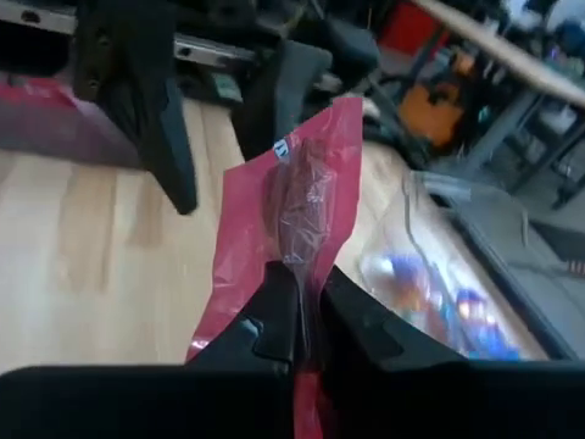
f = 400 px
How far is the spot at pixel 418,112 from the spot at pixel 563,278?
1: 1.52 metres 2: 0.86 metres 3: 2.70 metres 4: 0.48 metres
1

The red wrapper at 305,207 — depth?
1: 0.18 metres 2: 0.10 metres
2

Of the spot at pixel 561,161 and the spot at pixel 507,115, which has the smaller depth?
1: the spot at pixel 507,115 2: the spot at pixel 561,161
1

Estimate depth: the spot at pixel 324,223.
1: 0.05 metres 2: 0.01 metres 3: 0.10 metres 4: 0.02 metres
3

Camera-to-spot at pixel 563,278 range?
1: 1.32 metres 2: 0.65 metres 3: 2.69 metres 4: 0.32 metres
3

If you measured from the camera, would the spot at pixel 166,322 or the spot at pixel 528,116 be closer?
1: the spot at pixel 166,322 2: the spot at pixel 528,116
1

